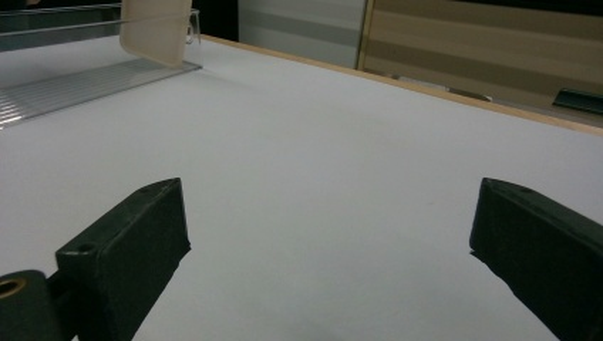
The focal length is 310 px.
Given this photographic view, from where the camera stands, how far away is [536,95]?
47.50 inches

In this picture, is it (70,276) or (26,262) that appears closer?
(70,276)

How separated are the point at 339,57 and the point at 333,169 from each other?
1.406 m

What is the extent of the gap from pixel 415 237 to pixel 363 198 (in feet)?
0.151

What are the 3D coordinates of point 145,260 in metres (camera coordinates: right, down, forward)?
(-0.035, 0.020, 0.069)

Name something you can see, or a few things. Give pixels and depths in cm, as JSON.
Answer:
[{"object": "tray", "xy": [78, 81], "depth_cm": 35.2}, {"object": "phone case", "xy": [155, 27], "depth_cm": 38.0}]

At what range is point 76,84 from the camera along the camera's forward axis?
346 mm

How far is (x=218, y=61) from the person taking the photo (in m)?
0.472

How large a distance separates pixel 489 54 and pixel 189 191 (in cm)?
138.2

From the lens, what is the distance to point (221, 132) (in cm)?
29.2

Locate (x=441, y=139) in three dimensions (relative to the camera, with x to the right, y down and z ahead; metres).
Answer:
(0.137, -0.030, 0.302)

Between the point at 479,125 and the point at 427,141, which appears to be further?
the point at 479,125

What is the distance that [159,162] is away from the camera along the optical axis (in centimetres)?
24.7

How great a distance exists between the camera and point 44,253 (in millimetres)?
171

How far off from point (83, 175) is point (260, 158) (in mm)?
133

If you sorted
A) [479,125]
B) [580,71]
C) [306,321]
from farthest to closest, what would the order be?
1. [580,71]
2. [479,125]
3. [306,321]

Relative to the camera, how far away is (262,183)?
232 mm

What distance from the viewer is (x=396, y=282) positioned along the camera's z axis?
0.547 ft
